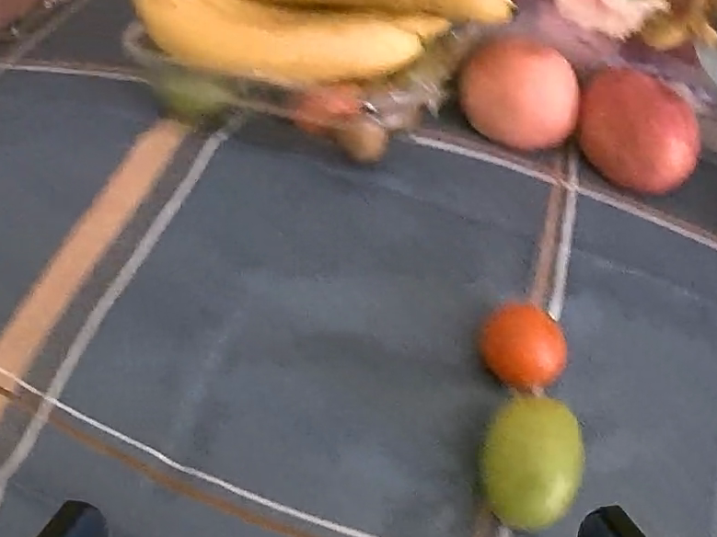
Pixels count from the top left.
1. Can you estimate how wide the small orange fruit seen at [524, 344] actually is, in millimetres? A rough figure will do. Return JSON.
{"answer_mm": 40}
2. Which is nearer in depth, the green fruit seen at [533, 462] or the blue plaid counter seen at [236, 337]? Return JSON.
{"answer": "green fruit"}
